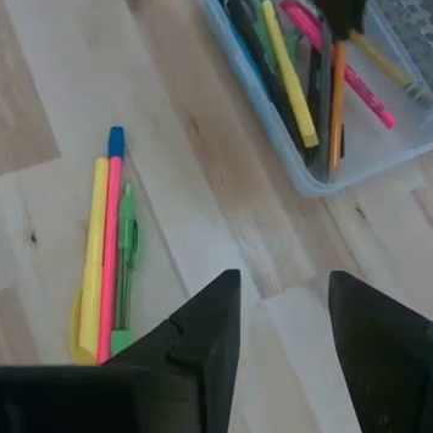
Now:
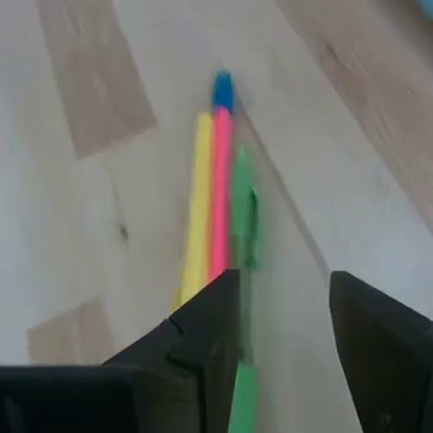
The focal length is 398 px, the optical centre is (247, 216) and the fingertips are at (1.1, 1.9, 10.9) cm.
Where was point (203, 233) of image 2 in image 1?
[99, 245]
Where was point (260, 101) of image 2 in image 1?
[142, 150]
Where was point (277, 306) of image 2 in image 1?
[146, 294]
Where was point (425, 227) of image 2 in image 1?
[237, 248]
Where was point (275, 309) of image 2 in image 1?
[145, 296]
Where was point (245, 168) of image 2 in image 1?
[131, 201]
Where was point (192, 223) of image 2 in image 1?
[90, 237]
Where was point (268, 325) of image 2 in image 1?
[140, 306]
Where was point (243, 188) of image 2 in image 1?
[128, 215]
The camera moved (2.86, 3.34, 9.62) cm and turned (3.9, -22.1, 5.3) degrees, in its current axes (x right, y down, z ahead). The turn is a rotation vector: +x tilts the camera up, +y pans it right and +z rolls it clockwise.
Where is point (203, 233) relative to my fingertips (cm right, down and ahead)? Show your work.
Match in image 1: (99, 245)
Lens distortion: small
With the camera's turn undone = (99, 245) rotated by (-3.9, 22.1, -5.3) degrees = (262, 276)
Shift in x = 262 − 203 = 59 px
Pixels from centre = 262 − 247 = 15 px
Depth = (focal length × move right − pixels from centre × move ahead) / shift = (398 × 2.86 − 15 × 9.62) / 59 = (1138.28 − 144.3) / 59 = 993.98 / 59 = 16.8 cm
Right of the camera = (x − centre x) × depth / focal length = (203 − 247) × 16.8 / 398 = -1.9 cm
Down from the camera = (y − centre y) × depth / focal length = (233 − 216) × 16.8 / 398 = 0.7 cm
From the fingertips = (right, down, depth) − fingertips = (-1.9, 0.7, 16.8) − (1.1, 1.9, 10.9) = (-3.0, -1.2, 5.9) cm
Would the fingertips close on that exact spot? no
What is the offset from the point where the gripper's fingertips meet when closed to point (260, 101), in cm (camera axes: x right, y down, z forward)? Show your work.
Match in image 1: (142, 150)
Lens distortion: small
With the camera's turn undone = (142, 150) rotated by (-3.9, 22.1, -5.3) degrees = (294, 182)
Shift in y = 182 − 101 = 81 px
Pixels from centre = 182 − 216 = -34 px
Depth = (focal length × move down − pixels from centre × move ahead) / shift = (398 × 3.34 − (-34) × 9.62) / 81 = (1329.32 − (-327.08)) / 81 = 1656.4 / 81 = 20.4 cm
Right of the camera = (x − centre x) × depth / focal length = (260 − 247) × 20.4 / 398 = 0.7 cm
Down from the camera = (y − centre y) × depth / focal length = (101 − 216) × 20.4 / 398 = -5.9 cm
From the fingertips = (right, down, depth) − fingertips = (0.7, -5.9, 20.4) − (1.1, 1.9, 10.9) = (-0.4, -7.8, 9.5) cm
Would the fingertips close on that exact spot? no
